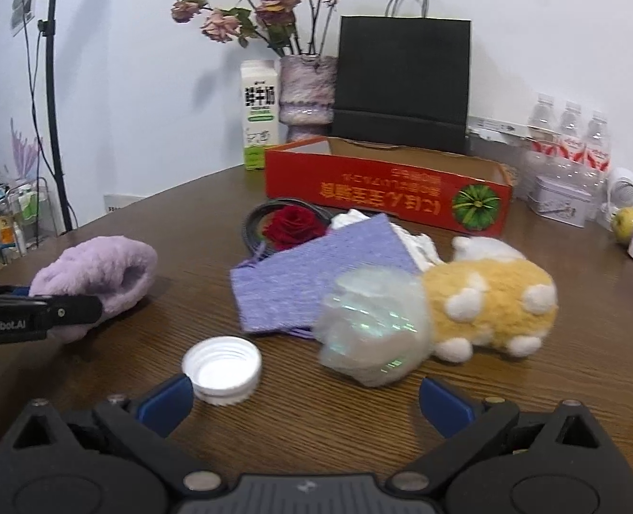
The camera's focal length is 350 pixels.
Question: Quick one: the spot at pixel <212, 171> or the spot at pixel <497, 62>, which is farther out from the camera?
Answer: The spot at pixel <212, 171>

Question: depth check: the spot at pixel <49, 381> beyond the spot at pixel <116, 208>?
Answer: No

Question: Which of the spot at pixel <63, 127> and the spot at pixel <287, 251> is at the front, depth-wise?
Answer: The spot at pixel <287, 251>

Question: In three-dimensional space, how far apart are the spot at pixel <287, 251> and the spot at pixel <11, 206>?
Answer: Roughly 1669 mm

Question: Estimate the distance between the camera and the spot at pixel <11, 206>.
Answer: Roughly 1181 mm

Question: Distance between the spot at pixel <116, 208> and the spot at pixel <49, 381> please
Answer: Roughly 1216 mm

Question: I need the actual distance from the spot at pixel <497, 62> to the spot at pixel <63, 127>, not the on-screen one.
Answer: Roughly 1590 mm

